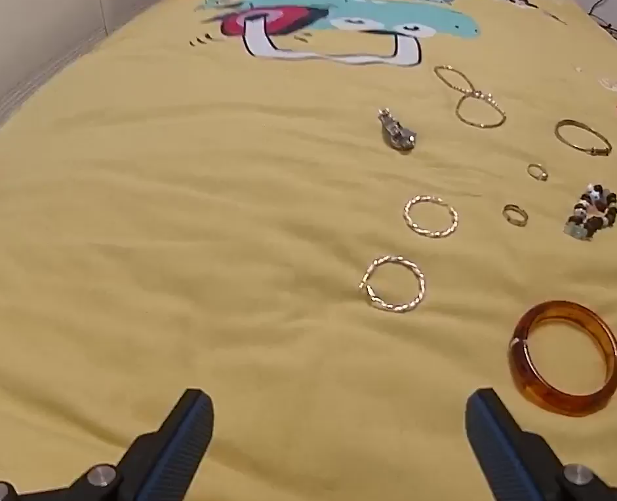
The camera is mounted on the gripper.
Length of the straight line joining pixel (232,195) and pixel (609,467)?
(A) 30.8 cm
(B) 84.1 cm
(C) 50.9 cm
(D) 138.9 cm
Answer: A
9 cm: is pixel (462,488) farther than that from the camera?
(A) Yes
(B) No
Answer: A
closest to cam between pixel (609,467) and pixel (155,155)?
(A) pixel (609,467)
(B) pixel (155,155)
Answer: A
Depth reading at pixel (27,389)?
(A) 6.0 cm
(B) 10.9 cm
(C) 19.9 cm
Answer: C
